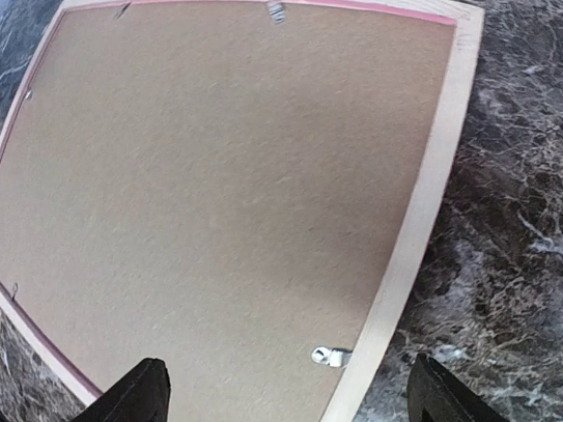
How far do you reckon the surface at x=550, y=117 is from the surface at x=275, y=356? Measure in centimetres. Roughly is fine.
20

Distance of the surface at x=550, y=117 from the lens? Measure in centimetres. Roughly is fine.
15

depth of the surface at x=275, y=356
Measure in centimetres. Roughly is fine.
18

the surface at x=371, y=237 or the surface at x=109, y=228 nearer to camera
surface at x=371, y=237

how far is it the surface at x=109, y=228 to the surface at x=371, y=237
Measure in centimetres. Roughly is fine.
18

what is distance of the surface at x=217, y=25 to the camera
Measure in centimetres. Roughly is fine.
23

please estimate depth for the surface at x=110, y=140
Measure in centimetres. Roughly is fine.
25

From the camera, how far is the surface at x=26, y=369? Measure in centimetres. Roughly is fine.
27

